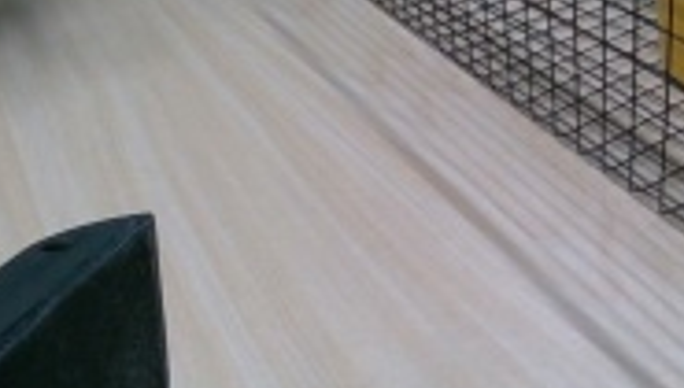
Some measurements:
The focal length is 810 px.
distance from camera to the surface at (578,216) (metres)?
0.238
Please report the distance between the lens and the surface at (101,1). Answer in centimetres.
43.8
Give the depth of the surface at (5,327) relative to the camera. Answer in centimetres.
7.0
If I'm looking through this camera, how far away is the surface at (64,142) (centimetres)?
33.2
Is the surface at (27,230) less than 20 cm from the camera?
No.
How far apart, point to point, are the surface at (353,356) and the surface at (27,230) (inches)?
5.3
